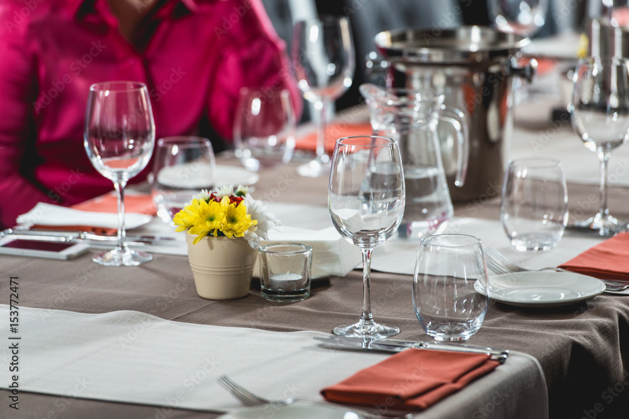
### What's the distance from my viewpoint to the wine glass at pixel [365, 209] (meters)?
1.140

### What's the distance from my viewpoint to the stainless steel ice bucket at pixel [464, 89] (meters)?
1.590

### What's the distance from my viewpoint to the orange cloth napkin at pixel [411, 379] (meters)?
1.038

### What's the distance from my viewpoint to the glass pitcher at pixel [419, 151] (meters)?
1.474

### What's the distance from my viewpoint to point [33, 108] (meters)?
2.116

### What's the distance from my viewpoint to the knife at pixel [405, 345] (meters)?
1.114

